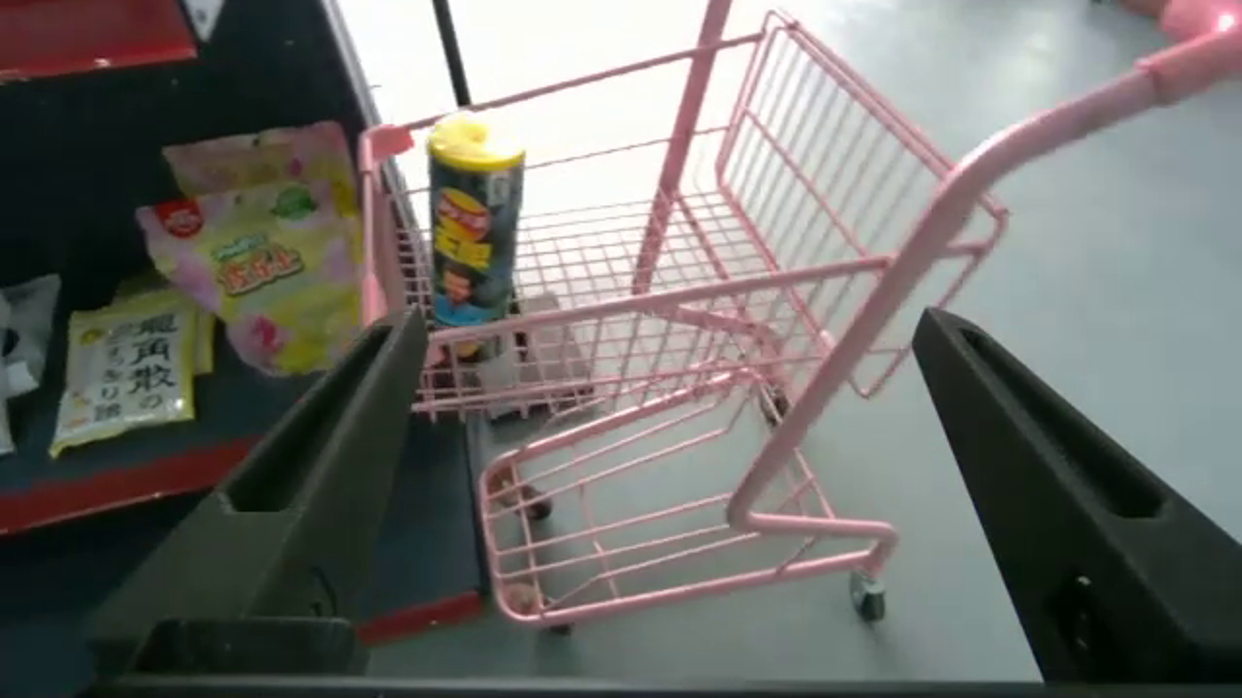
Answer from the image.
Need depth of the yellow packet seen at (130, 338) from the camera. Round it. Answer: Roughly 69 centimetres
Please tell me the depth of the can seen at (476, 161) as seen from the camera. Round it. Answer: Roughly 42 centimetres
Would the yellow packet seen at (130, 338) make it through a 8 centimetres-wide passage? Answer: No
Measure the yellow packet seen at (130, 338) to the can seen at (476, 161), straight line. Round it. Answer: Roughly 52 centimetres
